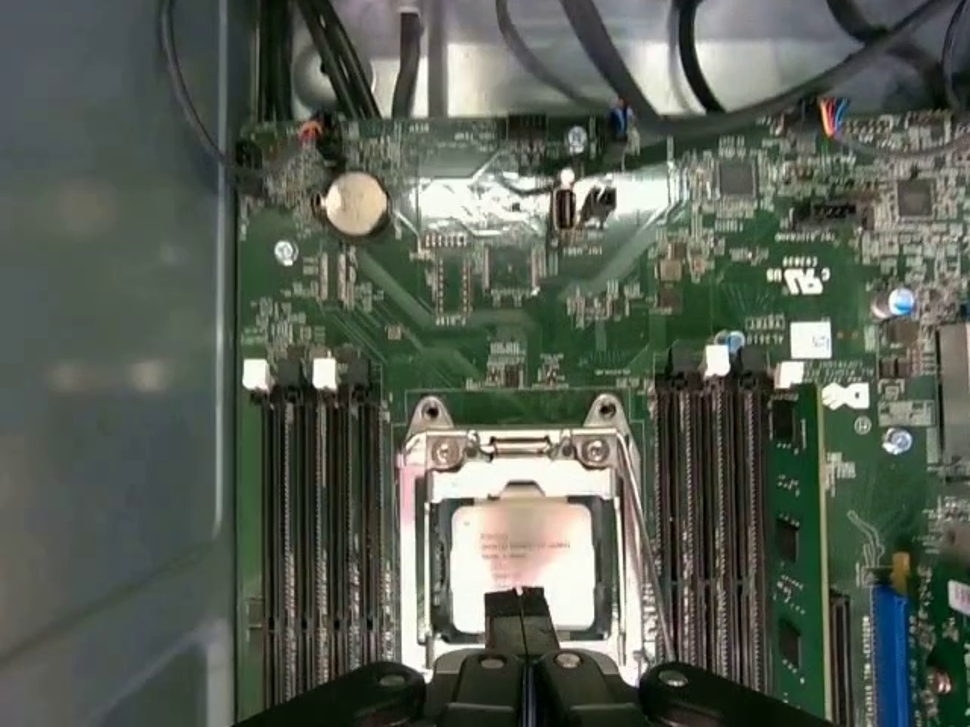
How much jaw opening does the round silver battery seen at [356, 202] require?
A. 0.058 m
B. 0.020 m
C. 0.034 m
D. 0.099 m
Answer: B. 0.020 m
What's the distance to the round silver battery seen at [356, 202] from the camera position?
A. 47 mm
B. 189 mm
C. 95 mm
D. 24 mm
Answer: B. 189 mm
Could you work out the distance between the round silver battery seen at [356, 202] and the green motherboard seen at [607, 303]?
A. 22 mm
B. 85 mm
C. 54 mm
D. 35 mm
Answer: B. 85 mm
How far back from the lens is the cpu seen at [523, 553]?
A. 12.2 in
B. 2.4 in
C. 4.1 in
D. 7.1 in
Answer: D. 7.1 in
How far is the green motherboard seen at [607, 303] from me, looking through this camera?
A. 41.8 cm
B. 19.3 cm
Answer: B. 19.3 cm
